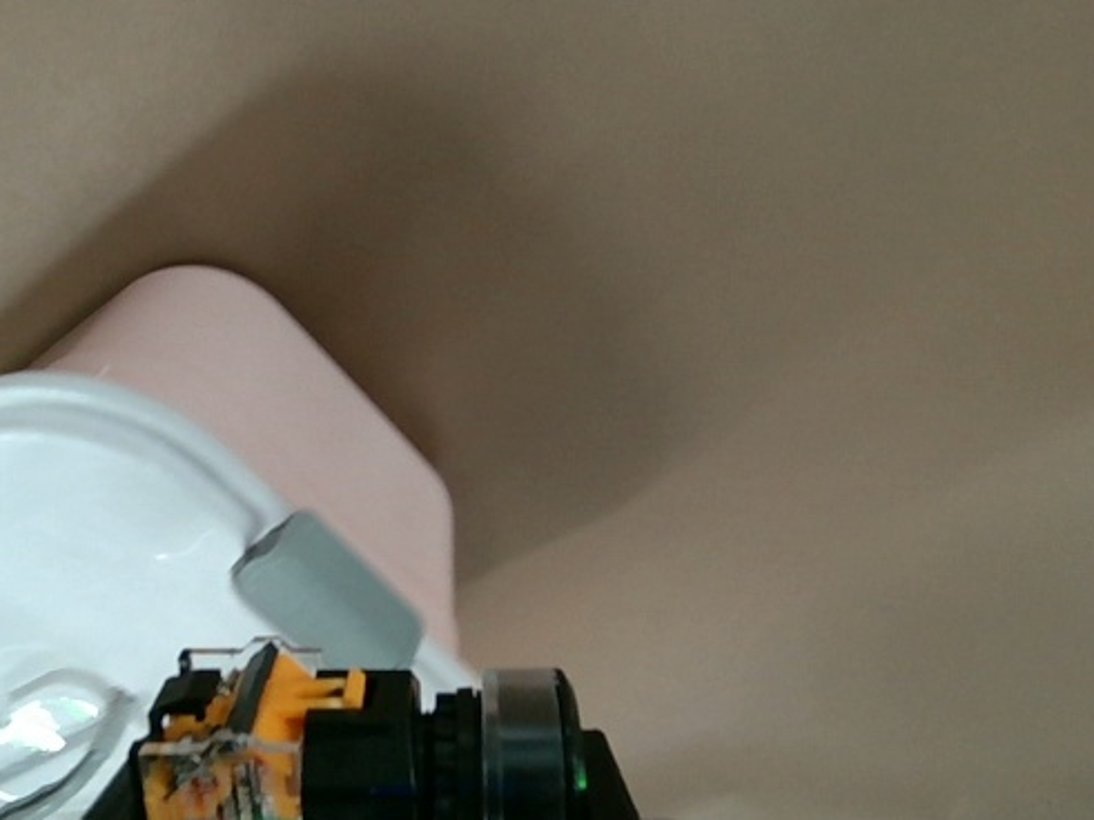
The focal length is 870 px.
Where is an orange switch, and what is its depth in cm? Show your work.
Position in the image: (228, 805)
Edges: (139, 762), (299, 801)
Apparent size = √((299 - 139)² + (801 - 762)²) = 165 px
Physical size ≈ 2.6 cm
Depth = focal length × physical size / apparent size = 870 × 2.6 / 165 = 13.7 cm
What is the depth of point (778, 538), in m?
0.438
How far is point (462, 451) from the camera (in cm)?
42.2
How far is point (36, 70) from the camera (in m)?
0.329
